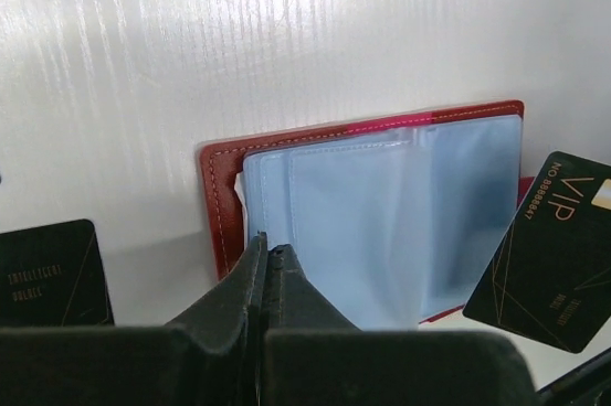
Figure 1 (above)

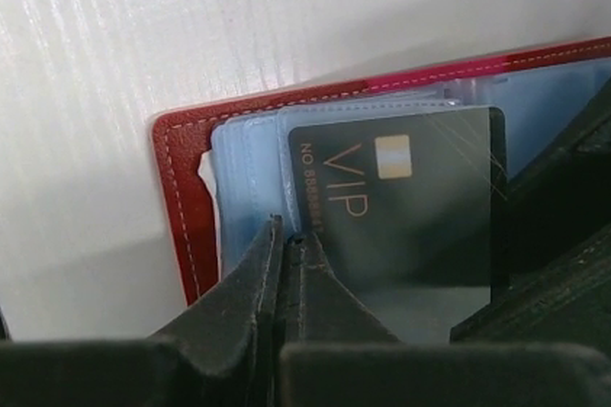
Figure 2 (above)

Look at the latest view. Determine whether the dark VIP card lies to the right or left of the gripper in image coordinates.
Right.
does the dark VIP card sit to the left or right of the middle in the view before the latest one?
Right.
